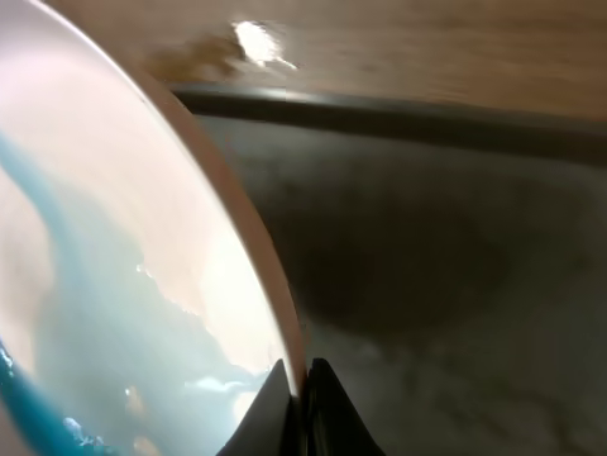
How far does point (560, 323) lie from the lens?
0.160 meters

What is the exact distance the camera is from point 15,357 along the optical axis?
0.139 meters

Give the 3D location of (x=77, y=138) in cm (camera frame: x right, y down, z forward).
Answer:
(-5.4, -2.1, 9.8)

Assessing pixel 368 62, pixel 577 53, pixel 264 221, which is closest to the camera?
pixel 577 53

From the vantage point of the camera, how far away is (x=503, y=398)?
0.564 ft

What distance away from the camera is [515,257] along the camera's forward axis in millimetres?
165

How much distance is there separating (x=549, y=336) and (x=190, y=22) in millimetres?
246

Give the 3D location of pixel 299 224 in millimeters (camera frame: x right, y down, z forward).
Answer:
(-2, -2, 212)

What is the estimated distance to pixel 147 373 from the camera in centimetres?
12.0

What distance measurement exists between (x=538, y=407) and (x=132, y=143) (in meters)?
0.179

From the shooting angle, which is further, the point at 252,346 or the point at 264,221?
the point at 264,221

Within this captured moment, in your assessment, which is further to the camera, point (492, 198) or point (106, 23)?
point (106, 23)

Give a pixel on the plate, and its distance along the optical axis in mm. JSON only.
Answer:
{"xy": [91, 265], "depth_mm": 113}

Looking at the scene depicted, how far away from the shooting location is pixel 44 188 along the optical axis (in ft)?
0.360

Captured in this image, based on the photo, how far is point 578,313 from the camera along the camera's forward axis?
0.514ft

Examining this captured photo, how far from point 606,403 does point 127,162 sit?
0.610 ft

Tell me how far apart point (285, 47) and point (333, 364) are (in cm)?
16.5

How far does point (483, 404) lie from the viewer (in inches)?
6.94
